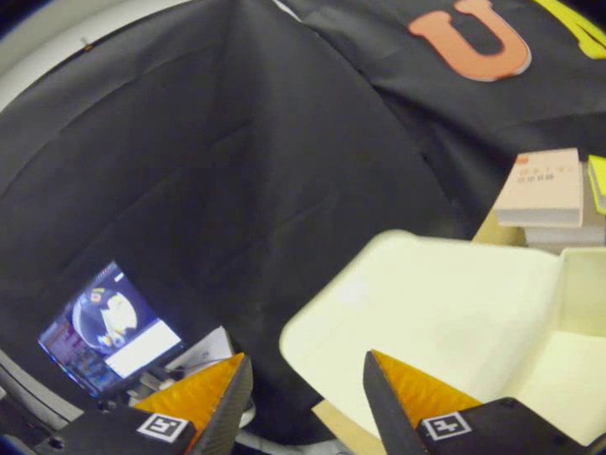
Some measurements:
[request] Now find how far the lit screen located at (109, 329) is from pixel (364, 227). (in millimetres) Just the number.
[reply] 825
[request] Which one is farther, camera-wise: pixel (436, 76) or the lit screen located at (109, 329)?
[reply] pixel (436, 76)
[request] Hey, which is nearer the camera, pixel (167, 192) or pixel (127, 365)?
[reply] pixel (127, 365)
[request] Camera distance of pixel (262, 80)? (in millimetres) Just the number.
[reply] 743
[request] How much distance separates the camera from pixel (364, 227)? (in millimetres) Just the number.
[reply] 855
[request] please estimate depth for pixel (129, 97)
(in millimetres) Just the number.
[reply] 636
